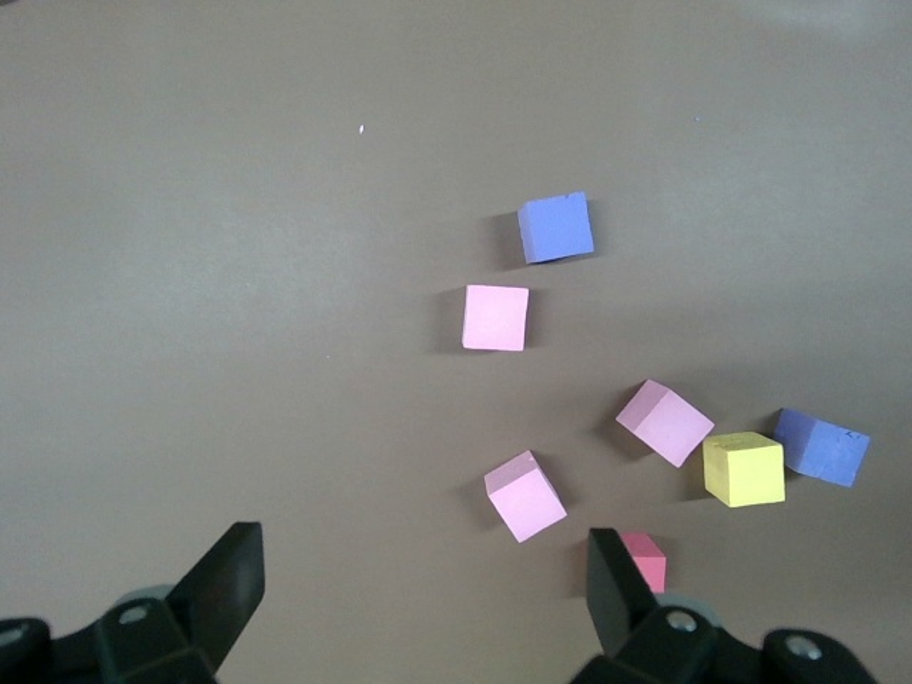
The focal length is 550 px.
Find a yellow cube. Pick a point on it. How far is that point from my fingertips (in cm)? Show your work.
Where the fingertips would meet: at (425, 556), depth ≈ 16.4 cm
Yellow cube: at (743, 462), depth ≈ 57.2 cm
Ahead = object depth − fingertip depth = 57.2 − 16.4 = 40.8 cm
Right of the fingertips ≈ 30.5 cm
Down from the fingertips ≈ 5.7 cm
Distance = √(ahead² + right² + down²) = √(40.8² + 30.5² + 5.7²) = 51.3 cm
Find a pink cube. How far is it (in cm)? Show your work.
Pixel: (520, 492)
Opposite edges: (504, 465), (542, 527)
Apparent span = √((542 − 504)² + (527 − 465)²) = 73 px
Real span ≈ 7.7 cm
Depth = focal length × real span ÷ apparent span = 550 × 7.7 ÷ 73 = 58.0 cm
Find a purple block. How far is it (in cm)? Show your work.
Pixel: (824, 449)
Opposite edges: (808, 474), (827, 422)
Apparent span = √((827 − 808)² + (474 − 422)²) = 55 px
Real span ≈ 5.9 cm
Depth = focal length × real span ÷ apparent span = 550 × 5.9 ÷ 55 = 59.0 cm
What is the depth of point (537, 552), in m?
0.644
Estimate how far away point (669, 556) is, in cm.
64.8
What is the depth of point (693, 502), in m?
0.643
